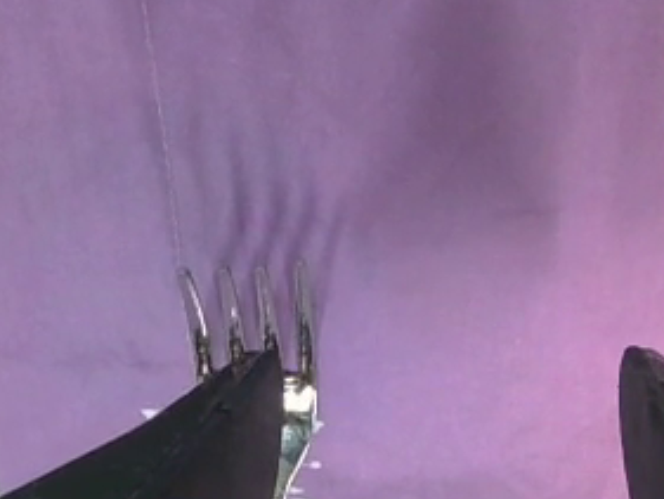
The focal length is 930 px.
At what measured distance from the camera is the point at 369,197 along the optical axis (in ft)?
0.548

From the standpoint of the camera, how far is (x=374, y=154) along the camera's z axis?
0.532 ft

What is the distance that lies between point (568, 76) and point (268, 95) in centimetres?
5.1

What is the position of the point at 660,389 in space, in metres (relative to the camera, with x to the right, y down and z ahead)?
(0.044, 0.019, 0.120)

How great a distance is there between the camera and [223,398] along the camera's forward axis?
0.404ft

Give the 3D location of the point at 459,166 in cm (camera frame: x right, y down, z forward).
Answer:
(2.3, -1.5, 16.1)

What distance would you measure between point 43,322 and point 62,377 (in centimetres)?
1.4

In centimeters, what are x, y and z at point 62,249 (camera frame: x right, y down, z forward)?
(-5.0, 0.0, 18.1)

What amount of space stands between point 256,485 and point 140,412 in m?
0.075

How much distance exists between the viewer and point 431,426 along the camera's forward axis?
193 millimetres

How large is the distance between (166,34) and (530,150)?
0.064 m

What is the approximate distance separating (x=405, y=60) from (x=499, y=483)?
98 millimetres

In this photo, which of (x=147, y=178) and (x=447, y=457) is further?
(x=447, y=457)

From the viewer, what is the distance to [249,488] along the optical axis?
0.129m

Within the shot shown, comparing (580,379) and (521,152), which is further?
(580,379)

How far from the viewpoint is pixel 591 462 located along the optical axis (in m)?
0.192

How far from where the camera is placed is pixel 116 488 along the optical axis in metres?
0.093

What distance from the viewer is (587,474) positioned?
0.194 metres

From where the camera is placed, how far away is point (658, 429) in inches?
4.64

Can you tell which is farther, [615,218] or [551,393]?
[551,393]
